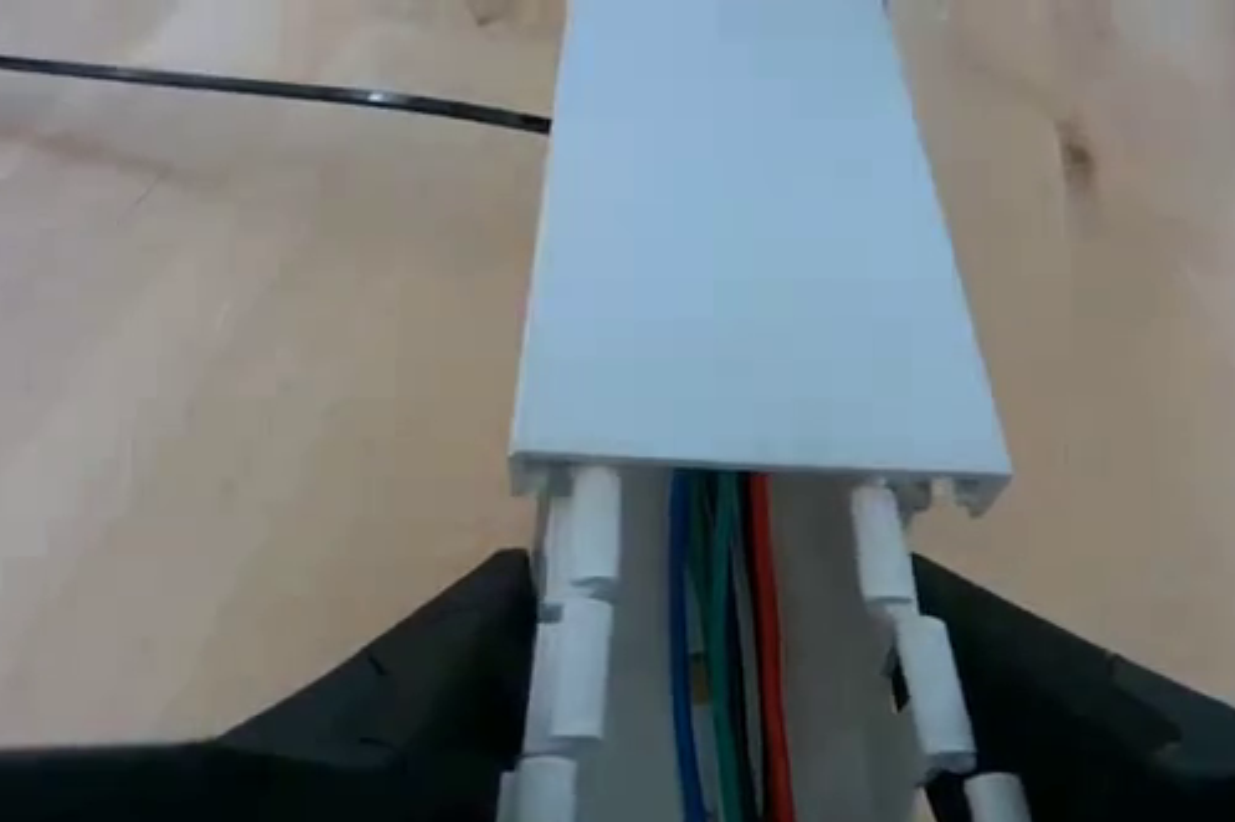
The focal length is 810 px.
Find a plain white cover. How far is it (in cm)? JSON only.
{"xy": [751, 338], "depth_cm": 9.7}
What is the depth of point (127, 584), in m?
0.126
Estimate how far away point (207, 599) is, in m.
0.126
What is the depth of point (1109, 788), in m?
0.062
